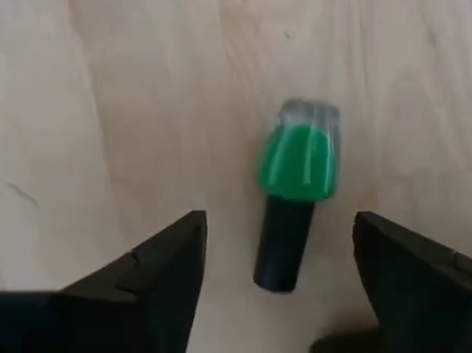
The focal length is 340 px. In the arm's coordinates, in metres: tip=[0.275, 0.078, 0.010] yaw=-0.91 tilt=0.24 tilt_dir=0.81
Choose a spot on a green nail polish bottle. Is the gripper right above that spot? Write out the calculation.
Green nail polish bottle: at (298, 166)
Going straight down, the gripper lands at: (278, 222)
Gap right in the image: about 0.005 m
Gap up in the image: about 0.018 m
Image right, in the arm's axes = (cos(yaw), sin(yaw)) = (cos(-0.91), sin(-0.91)) = (0.614, -0.790)
Image up, in the arm's axes = (-sin(yaw), cos(yaw)) = (0.790, 0.614)
Move = gap right * image right + gap up * image up = 0.005 * (0.614, -0.790) + 0.018 * (0.790, 0.614) = (0.017, 0.007) m
Target = tip + move = (0.275, 0.078) + (0.017, 0.007) = (0.292, 0.085) m
Length of the move = sqrt(0.017^2 + 0.007^2) = 0.018 m
Lined up (within 0.02 m)? 0.018 < 0.02, so yes
